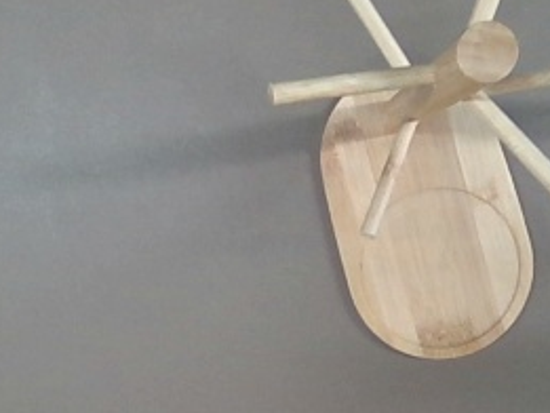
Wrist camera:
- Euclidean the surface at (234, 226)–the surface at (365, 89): 27 cm
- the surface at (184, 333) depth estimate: 63 cm
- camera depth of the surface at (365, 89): 38 cm
